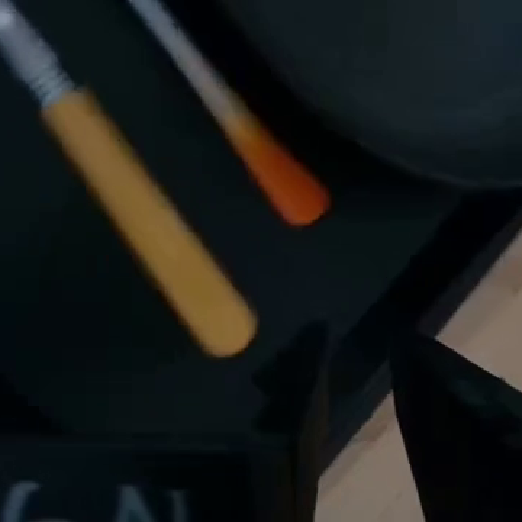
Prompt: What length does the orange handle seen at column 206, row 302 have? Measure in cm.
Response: 10.0 centimeters

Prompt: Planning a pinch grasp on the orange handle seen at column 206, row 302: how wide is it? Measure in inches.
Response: 0.8 inches

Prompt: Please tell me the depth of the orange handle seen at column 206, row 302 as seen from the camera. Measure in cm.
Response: 16.5 centimeters

